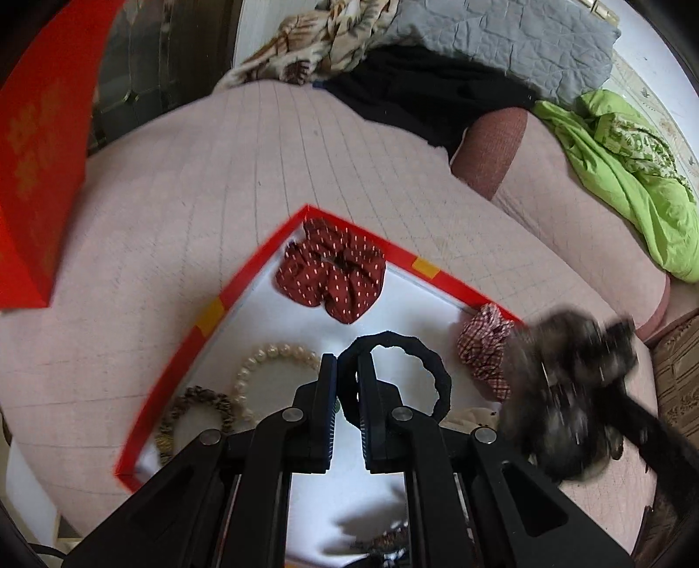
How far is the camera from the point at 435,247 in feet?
1.00

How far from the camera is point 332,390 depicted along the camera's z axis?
0.308ft

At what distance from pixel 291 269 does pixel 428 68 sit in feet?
1.83

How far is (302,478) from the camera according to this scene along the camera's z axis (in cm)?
13.5

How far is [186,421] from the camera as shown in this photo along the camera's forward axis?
132mm

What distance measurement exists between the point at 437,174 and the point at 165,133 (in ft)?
1.58

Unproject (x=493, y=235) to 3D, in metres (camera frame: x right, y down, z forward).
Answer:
(0.228, -0.088, 0.370)

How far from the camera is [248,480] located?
0.164 ft

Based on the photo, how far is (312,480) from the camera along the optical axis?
0.447ft

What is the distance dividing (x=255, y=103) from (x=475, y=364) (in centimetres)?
56.7

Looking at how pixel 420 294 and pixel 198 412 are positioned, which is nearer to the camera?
pixel 198 412

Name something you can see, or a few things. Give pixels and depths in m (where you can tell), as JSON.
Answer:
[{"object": "leopard hair tie", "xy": [197, 406]}, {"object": "green blanket", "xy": [629, 175]}, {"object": "black wavy hair tie", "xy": [434, 369]}, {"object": "red checked scrunchie", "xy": [483, 350], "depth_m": 0.206}, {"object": "red dotted scrunchie", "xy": [332, 275], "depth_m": 0.190}, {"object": "pearl bracelet", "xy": [267, 363]}]

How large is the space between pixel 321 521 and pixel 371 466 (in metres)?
0.11

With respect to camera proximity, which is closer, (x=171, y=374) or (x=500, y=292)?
(x=171, y=374)

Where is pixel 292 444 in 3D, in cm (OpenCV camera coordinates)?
(-1.6, 4.6, 7.0)

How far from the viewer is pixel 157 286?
18.2 cm

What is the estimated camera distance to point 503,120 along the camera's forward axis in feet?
1.30

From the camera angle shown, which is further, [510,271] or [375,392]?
[510,271]
